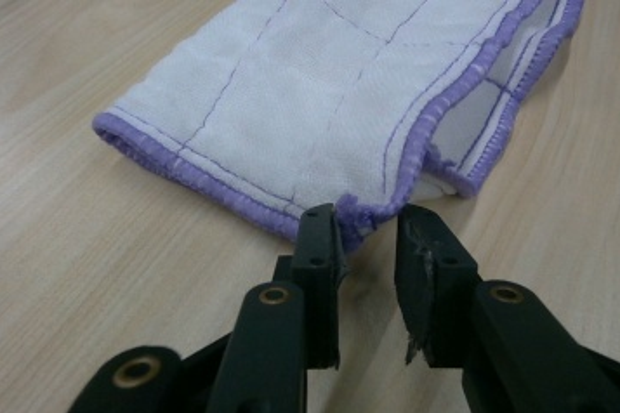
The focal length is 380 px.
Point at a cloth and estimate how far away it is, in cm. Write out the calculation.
Location: (337, 101)
Edge pixels: (94, 124), (511, 124)
Size in the image = 511 - 94 = 417 px
True size ≈ 14.6 cm
Distance = focal length × true size / size in the image = 380 × 14.6 / 417 = 13.3 cm
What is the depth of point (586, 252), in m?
0.118
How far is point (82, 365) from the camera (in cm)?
10.4
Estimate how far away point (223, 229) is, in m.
0.125
